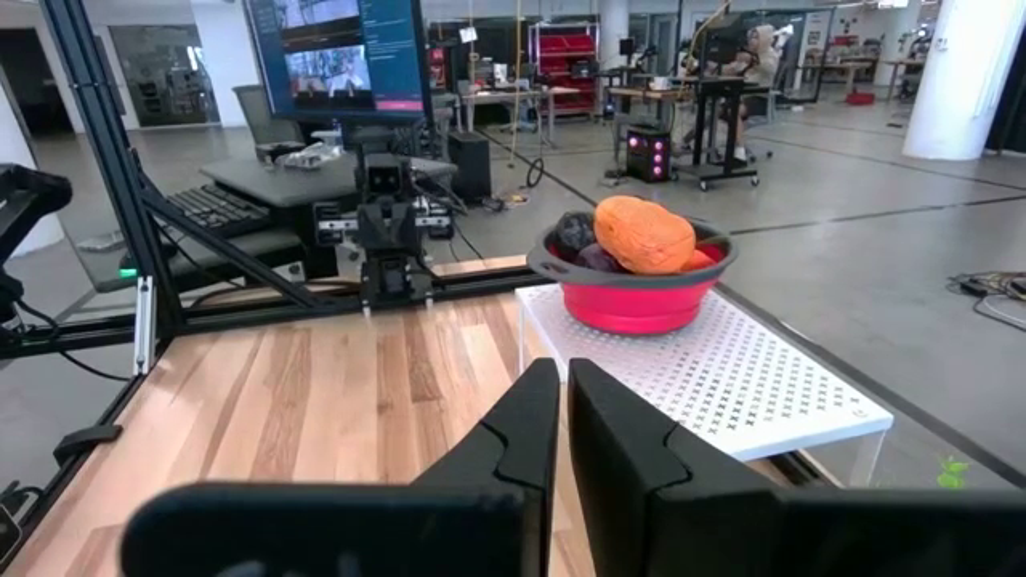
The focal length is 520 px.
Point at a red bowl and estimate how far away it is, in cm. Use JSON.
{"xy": [621, 303], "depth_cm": 48.0}
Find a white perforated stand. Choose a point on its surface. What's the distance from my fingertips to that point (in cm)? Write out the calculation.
Where the fingertips would meet: at (566, 377), depth ≈ 10.9 cm
White perforated stand: at (722, 374), depth ≈ 45.2 cm
Forward = object depth - fingertip depth = 45.2 - 10.9 = 34.3 cm
Right of the fingertips ≈ 17.0 cm
Down from the fingertips ≈ 5.6 cm
Total distance = √(forward² + right² + down²) = √(34.3² + 17.0² + 5.6²) = 38.7 cm
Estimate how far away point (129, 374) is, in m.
0.754
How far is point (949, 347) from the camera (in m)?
2.256
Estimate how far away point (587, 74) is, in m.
5.556
